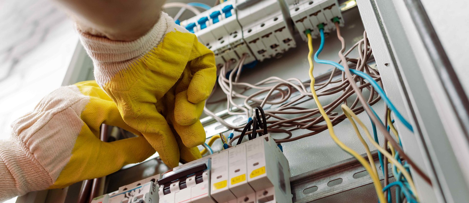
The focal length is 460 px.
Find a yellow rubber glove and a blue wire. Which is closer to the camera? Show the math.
Yellow rubber glove: at (154, 81), depth ≈ 56.2 cm
Blue wire: at (365, 77), depth ≈ 49.4 cm
Depths: 49.4 < 56.2
Closer: blue wire
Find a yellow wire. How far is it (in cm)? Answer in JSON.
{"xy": [378, 146], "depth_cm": 44.2}
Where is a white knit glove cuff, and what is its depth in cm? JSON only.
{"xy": [123, 50], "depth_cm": 49.3}
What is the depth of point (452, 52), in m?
0.392
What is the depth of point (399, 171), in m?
0.433
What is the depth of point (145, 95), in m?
0.562
